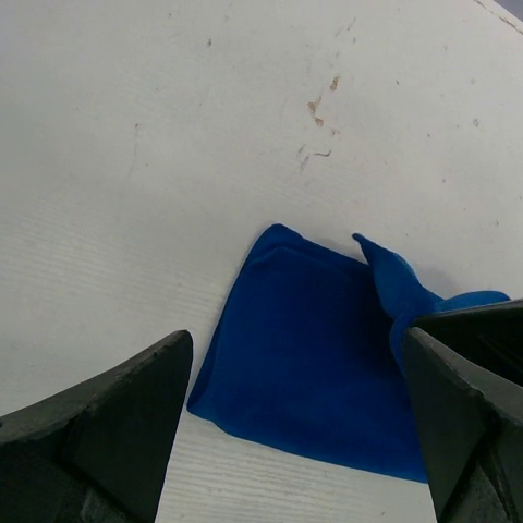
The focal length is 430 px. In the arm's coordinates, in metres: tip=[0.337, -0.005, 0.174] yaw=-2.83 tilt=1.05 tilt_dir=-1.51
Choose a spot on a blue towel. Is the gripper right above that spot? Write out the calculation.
Blue towel: at (301, 376)
Going straight down, the gripper lands at: (213, 333)
Error right in the picture: about 0.066 m
Error up in the picture: about -0.031 m
Picture right, in the arm's axes = (cos(yaw), sin(yaw)) = (cos(-2.83), sin(-2.83)) = (-0.952, -0.307)
Picture up, in the arm's axes = (-sin(yaw), cos(yaw)) = (0.307, -0.952)
Move = error right * picture right + error up * picture up = 0.066 * (-0.952, -0.307) + (-0.031) * (0.307, -0.952) = (-0.072, 0.009) m
Goal = tip + move = (0.337, -0.005) + (-0.072, 0.009) = (0.265, 0.004) m
Length of the move = sqrt((-0.072)^2 + 0.009^2) = 0.073 m
Lined up (within 0.02 m)? 0.073 >= 0.02, so no
